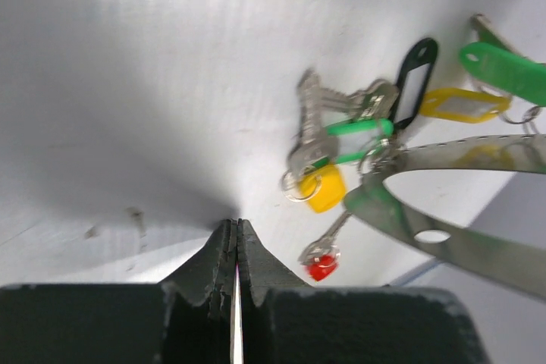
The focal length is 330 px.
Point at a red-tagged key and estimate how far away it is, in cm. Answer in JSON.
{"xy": [321, 268], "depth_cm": 21.4}
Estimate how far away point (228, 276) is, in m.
0.08
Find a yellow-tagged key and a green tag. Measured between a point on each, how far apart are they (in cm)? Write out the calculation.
Yellow-tagged key: at (451, 104), depth ≈ 15.9 cm
Green tag: at (522, 77), depth ≈ 13.3 cm
Offset in the image plane ≈ 1.3 cm
Depth offset = 15.9 - 13.3 = 2.6 cm
Straight-line distance = sqrt(offset in the image plane^2 + depth offset^2) = sqrt(1.3^2 + 2.6^2) = 2.9 cm
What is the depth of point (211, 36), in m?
0.09
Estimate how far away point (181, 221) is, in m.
0.12
